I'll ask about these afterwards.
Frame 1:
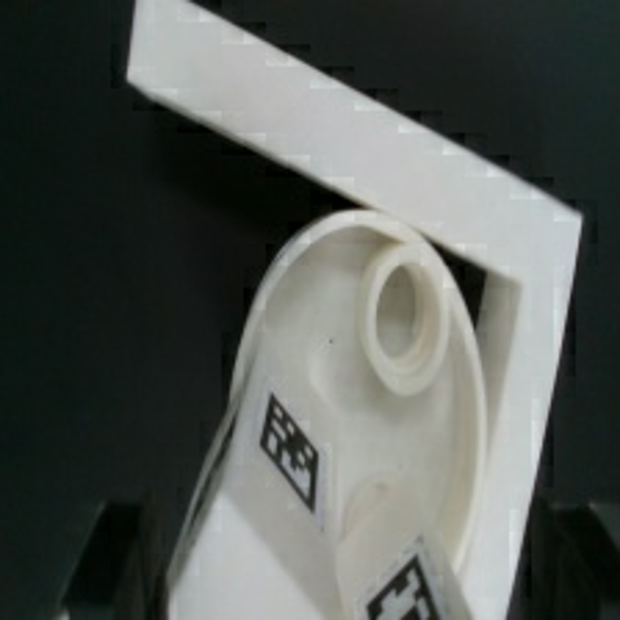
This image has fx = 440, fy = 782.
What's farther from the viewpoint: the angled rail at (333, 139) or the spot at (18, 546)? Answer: spot at (18, 546)
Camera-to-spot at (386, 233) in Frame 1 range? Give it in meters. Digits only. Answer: 0.163
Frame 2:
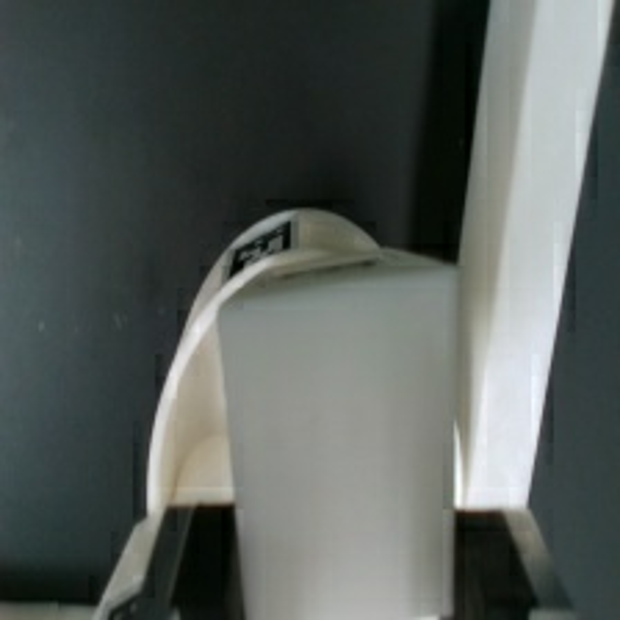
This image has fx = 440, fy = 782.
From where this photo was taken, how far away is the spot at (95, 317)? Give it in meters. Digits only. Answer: 0.157
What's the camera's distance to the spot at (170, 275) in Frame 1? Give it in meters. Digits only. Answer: 0.185
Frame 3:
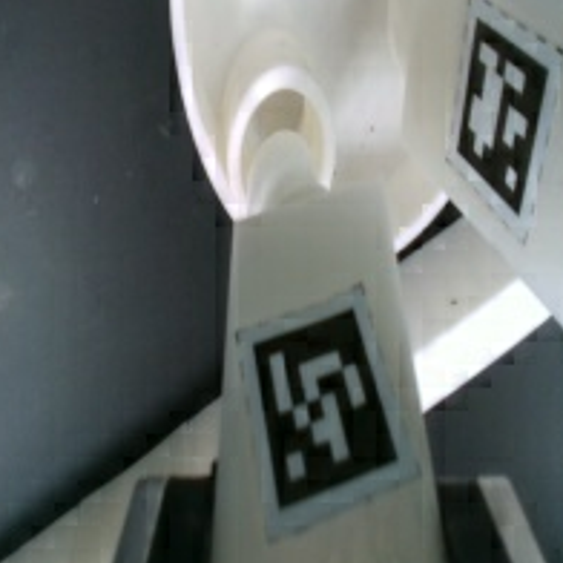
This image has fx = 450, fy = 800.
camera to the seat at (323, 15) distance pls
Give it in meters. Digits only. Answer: 0.144
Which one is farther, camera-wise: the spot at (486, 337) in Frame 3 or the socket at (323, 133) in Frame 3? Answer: spot at (486, 337) in Frame 3
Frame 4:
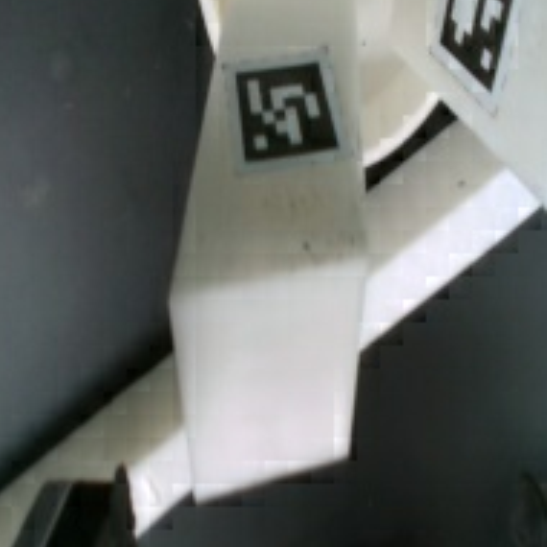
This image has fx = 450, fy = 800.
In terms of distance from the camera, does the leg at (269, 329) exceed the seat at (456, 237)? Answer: No
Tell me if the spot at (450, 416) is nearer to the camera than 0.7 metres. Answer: Yes
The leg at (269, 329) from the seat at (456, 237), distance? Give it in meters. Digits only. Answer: 0.132
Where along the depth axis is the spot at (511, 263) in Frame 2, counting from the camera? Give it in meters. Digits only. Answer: 0.127
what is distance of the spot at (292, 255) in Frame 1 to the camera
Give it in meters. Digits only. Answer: 0.160
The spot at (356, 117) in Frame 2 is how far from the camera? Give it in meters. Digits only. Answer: 0.147
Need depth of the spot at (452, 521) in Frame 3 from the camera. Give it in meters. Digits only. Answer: 0.075
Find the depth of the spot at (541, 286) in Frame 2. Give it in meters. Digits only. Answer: 0.128
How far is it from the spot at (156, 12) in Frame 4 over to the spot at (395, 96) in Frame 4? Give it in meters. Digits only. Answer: 0.090
